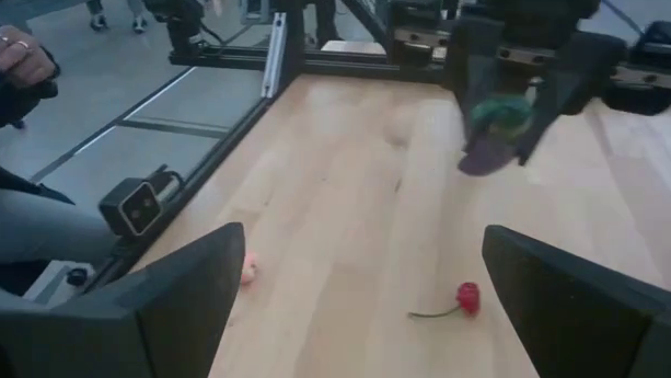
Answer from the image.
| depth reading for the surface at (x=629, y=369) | 6 centimeters |
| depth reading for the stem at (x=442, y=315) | 29 centimeters |
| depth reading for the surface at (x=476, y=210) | 38 centimeters |
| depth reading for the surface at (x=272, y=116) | 56 centimeters |
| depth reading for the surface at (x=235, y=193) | 42 centimeters |
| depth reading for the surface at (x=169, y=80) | 287 centimeters |
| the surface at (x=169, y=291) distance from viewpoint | 7 centimeters |
